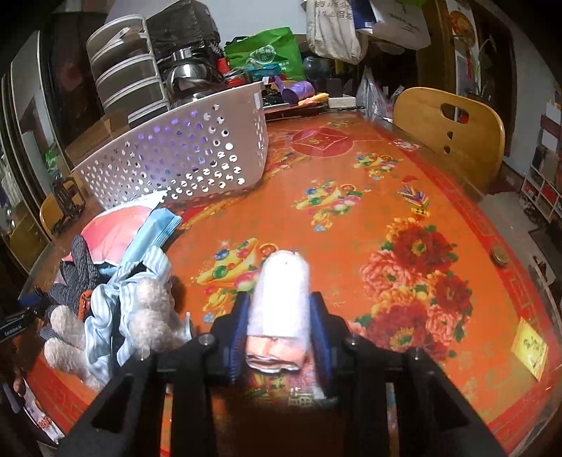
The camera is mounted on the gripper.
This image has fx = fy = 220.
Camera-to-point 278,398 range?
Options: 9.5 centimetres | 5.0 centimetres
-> 9.5 centimetres
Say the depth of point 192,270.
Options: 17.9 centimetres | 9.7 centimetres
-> 17.9 centimetres
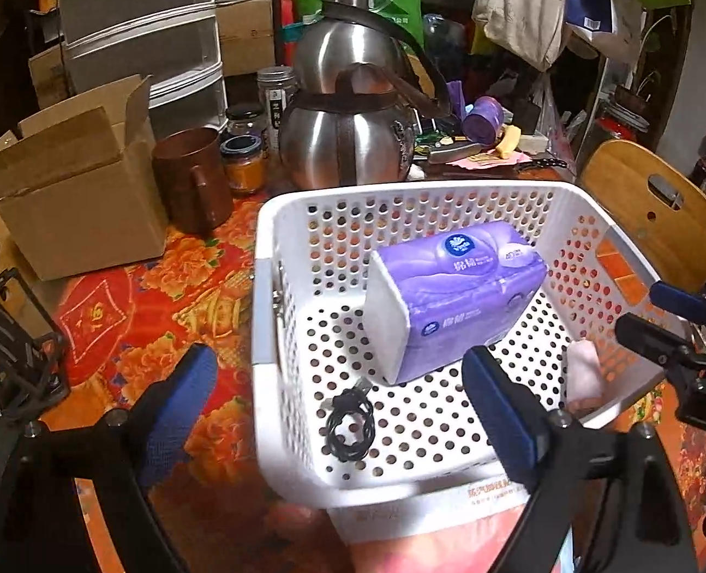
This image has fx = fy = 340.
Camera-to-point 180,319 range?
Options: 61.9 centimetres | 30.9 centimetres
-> 30.9 centimetres
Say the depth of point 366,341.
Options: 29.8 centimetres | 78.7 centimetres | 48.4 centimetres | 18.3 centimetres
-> 29.8 centimetres
